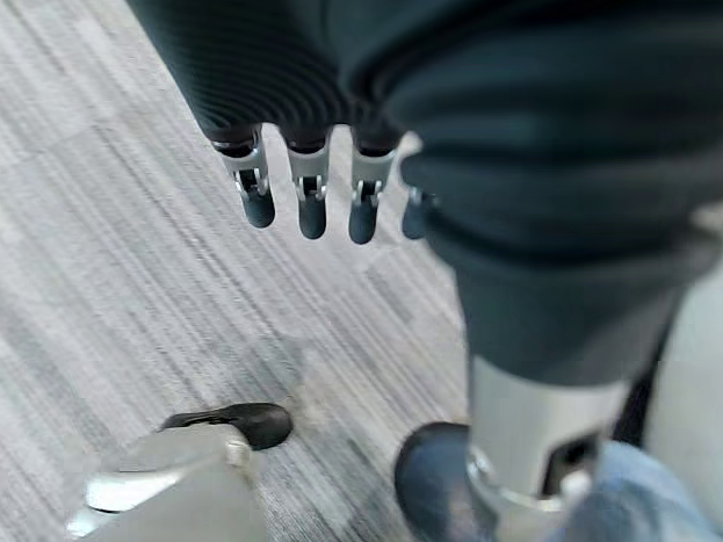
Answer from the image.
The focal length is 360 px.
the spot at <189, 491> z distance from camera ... 8 inches.
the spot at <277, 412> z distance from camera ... 19 inches.
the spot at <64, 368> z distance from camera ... 18 inches.
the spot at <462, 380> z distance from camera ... 22 inches.
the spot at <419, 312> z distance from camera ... 22 inches.
